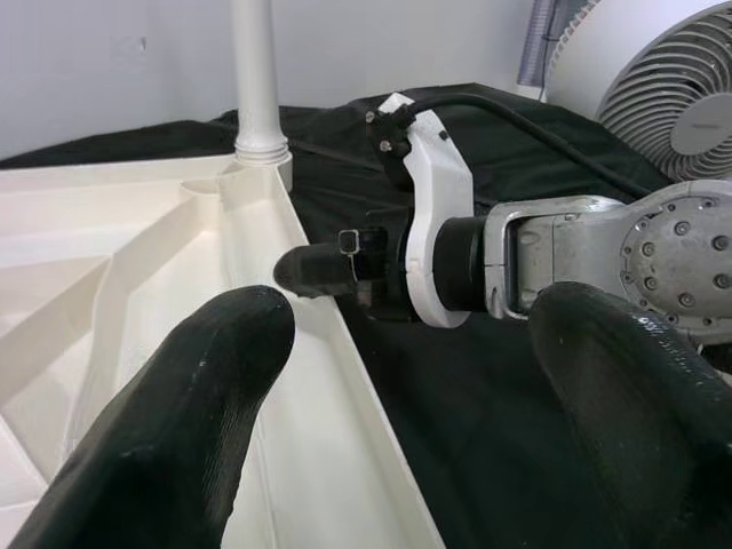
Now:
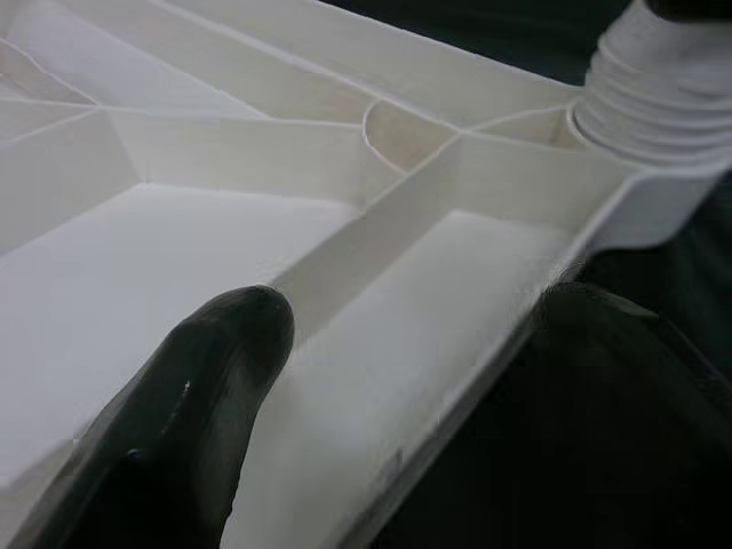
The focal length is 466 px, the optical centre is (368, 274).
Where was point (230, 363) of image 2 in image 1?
on the gripper
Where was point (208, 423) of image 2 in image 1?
on the gripper
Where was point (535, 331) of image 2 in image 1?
on the gripper
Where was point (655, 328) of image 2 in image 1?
on the gripper
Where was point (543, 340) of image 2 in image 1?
on the gripper
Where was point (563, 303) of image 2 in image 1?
on the gripper
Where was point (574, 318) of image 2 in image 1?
on the gripper
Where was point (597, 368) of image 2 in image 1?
on the gripper
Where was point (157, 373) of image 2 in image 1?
on the gripper
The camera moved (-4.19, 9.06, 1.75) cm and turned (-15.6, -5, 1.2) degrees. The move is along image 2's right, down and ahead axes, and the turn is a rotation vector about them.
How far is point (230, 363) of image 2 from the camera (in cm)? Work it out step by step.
Match in image 1: it moves with the camera, so can't triangulate
Depth by eye ≈ 6.9 cm
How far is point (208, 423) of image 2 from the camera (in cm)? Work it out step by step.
Match in image 1: it moves with the camera, so can't triangulate
Depth by eye ≈ 6.1 cm
